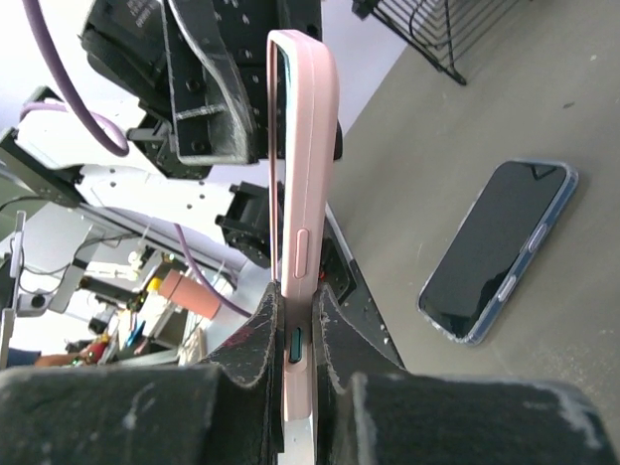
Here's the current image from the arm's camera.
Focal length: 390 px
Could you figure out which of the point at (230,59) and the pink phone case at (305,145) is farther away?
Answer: The point at (230,59) lies farther out.
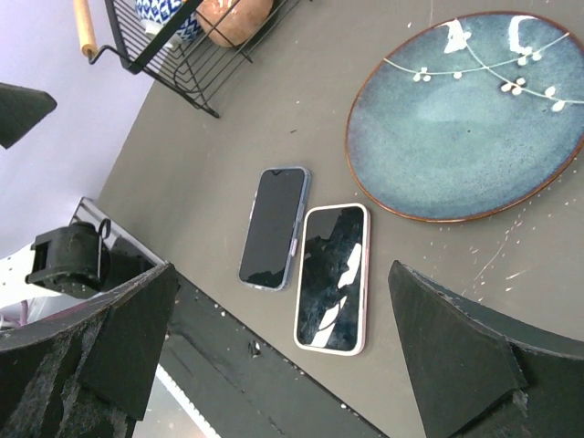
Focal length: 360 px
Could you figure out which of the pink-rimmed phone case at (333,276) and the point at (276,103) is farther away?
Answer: The point at (276,103) lies farther out.
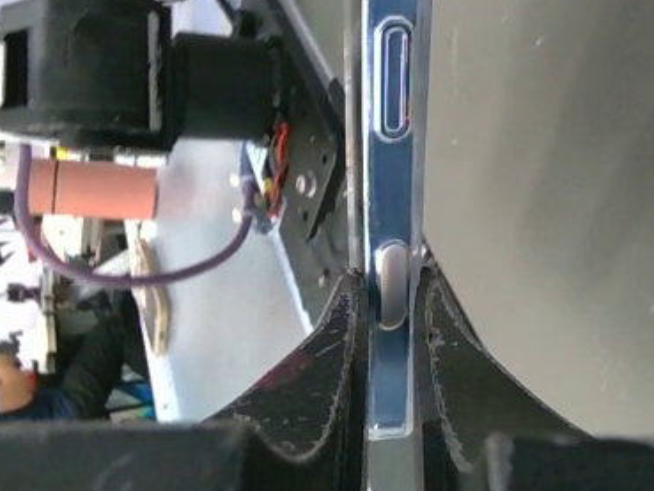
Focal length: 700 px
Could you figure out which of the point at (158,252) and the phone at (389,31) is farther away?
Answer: The point at (158,252) lies farther out.
